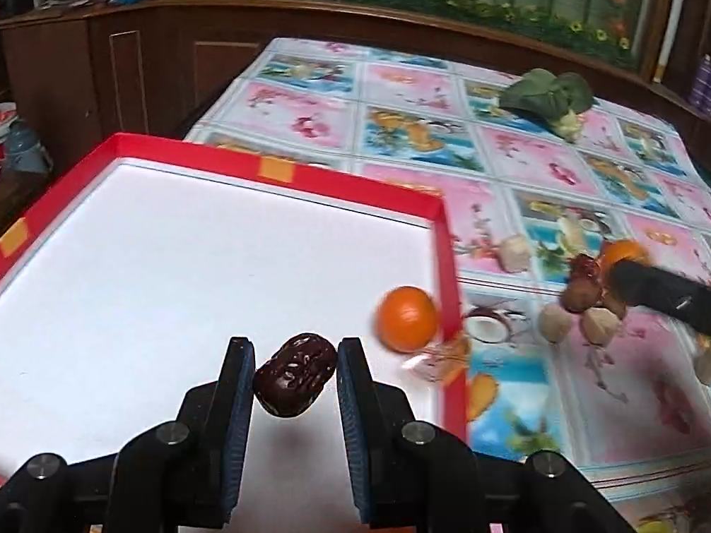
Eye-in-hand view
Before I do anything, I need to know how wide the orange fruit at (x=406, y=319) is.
Around 3.3 centimeters.
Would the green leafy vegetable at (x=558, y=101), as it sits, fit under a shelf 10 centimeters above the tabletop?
Yes.
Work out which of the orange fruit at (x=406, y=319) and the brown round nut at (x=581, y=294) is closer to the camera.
The orange fruit.
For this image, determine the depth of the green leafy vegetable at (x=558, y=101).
Around 49.1 centimeters.
